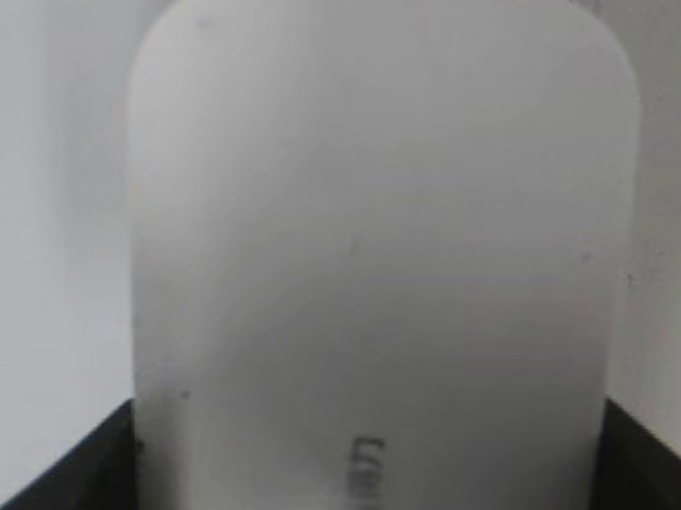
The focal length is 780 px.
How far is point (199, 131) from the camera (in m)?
0.09
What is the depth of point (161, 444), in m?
0.10
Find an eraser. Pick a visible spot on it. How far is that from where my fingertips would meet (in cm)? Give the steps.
Where the fingertips would meet: pixel (359, 446), depth: about 12.1 cm
Eraser: pixel (373, 247), depth: about 9.3 cm
Ahead = object depth - fingertip depth = 9.3 - 12.1 = -2.8 cm
Right of the fingertips: about 0.2 cm
Down from the fingertips: about -3.0 cm
Total distance = sqrt(ahead^2 + right^2 + down^2) = sqrt((-2.8)^2 + 0.2^2 + (-3.0)^2) = 4.1 cm
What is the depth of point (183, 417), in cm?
9.8
